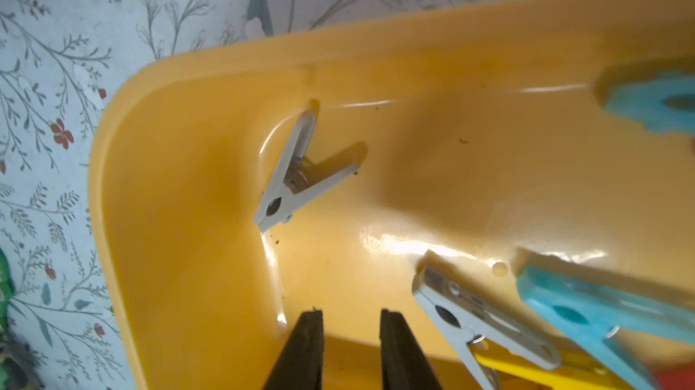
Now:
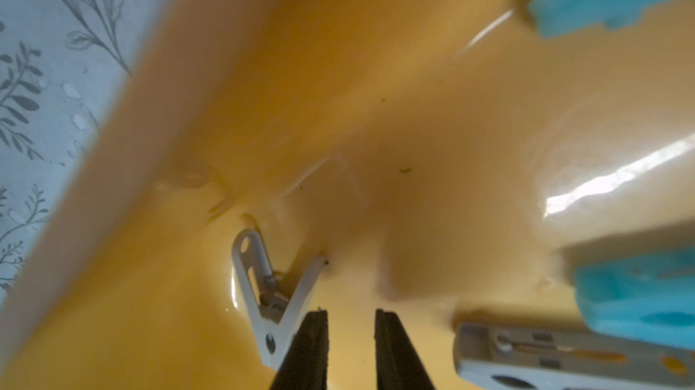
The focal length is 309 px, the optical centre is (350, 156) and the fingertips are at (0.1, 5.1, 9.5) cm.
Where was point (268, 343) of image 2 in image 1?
[272, 205]
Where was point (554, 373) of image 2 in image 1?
[478, 321]
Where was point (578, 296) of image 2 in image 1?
[521, 281]
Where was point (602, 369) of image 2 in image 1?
[507, 332]
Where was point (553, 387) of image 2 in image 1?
[472, 330]
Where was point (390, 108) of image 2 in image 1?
[481, 95]
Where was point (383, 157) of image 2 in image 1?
[454, 123]
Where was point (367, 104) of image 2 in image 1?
[466, 81]
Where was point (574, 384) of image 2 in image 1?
[486, 334]
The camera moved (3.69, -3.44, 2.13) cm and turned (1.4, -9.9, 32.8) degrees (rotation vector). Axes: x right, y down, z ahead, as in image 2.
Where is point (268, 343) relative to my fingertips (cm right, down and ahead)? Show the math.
Same point in image 1: (272, 205)
Lens distortion: small, but non-square pixels can throw off triangulation
Estimated depth ≈ 11.0 cm
Right of the camera ≈ -2.9 cm
Down from the camera ≈ 6.2 cm
From the fingertips = (right, down, depth) - fingertips = (-2.9, 6.2, 11.0) - (0.1, 5.1, 9.5) = (-3.0, 1.1, 1.5) cm
Would the fingertips close on that exact spot? maybe
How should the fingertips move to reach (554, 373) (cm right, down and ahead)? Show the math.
Same point in image 1: (478, 321)
Lens distortion: small
Without the rotation = (478, 321) rotated by (-1.4, 9.9, -32.8) degrees = (630, 226)
Parallax in y = 226 - 373 = -147 px
Pixels from centre = 226 - 156 = 70 px
Depth = (focal length * move down - pixels from centre * move ahead) / parallax = (309 * (-3.44) - 70 * 2.13) / (-147) = (-1062.96 - 149.1) / (-147) = -1212.06 / (-147) = 8.2 cm
Right of the camera ≈ 5.5 cm
Down from the camera ≈ 5.4 cm
From the fingertips = (right, down, depth) - fingertips = (5.5, 5.4, 8.2) - (0.1, 5.1, 9.5) = (5.4, 0.3, -1.3) cm
Would the fingertips close on that exact spot? no
